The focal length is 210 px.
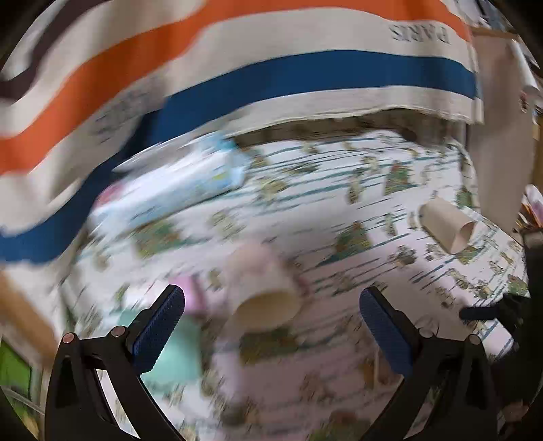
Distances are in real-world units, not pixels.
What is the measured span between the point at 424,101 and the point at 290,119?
268 mm

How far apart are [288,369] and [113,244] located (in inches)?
10.89

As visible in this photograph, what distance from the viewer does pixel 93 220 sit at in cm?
19.3

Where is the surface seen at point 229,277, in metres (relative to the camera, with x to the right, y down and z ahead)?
(-0.050, 0.062, 0.246)

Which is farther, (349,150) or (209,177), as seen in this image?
(349,150)

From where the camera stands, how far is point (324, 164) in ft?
0.95

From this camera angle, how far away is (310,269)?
32.7 centimetres

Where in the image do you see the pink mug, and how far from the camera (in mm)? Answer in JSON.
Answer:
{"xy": [262, 288], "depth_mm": 209}

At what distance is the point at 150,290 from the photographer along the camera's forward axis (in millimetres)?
241

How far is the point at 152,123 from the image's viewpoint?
24.5 centimetres

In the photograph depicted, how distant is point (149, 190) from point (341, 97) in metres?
0.29

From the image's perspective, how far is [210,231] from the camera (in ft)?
0.88

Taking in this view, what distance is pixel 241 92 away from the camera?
250 millimetres

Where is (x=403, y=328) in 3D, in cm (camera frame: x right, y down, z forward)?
(5.3, 4.0, 6.3)

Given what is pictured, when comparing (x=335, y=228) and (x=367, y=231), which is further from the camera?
(x=367, y=231)

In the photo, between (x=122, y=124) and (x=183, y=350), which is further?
(x=122, y=124)

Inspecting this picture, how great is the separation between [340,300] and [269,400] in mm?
164

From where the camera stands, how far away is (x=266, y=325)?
0.819 feet
